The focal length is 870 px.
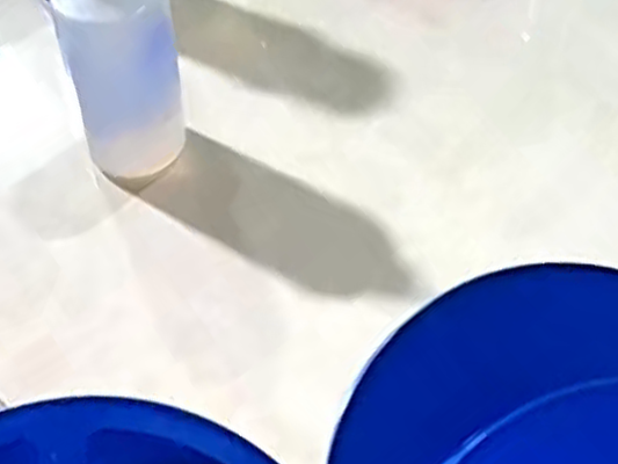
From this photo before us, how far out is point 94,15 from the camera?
0.490 m

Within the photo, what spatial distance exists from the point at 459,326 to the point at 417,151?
33.0cm

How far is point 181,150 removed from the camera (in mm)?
601

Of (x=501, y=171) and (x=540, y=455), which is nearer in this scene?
(x=540, y=455)

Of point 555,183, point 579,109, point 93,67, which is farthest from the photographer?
point 579,109

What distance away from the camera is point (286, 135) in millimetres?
624

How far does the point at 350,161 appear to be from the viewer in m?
0.610

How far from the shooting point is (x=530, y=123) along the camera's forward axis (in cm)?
63.9

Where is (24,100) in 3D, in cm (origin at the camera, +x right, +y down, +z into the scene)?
(-22.3, -10.3, 66.2)

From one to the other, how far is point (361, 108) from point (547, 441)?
1.288ft

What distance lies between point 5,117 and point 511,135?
1.247 feet

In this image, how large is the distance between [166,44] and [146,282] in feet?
0.496

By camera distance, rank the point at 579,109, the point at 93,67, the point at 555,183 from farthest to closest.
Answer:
the point at 579,109
the point at 555,183
the point at 93,67

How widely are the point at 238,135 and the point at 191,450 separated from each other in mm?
373

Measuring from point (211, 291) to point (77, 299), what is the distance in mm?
87

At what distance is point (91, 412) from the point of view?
10.40 inches

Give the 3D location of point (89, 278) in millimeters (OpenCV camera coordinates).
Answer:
(-141, 30, 553)

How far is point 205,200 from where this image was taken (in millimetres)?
574

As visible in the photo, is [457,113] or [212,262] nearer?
[212,262]

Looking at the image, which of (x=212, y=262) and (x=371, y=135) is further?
(x=371, y=135)

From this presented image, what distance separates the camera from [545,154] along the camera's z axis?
23.91 inches

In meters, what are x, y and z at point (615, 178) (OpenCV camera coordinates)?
(0.201, -0.037, 0.593)

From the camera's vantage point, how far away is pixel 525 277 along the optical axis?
1.003ft
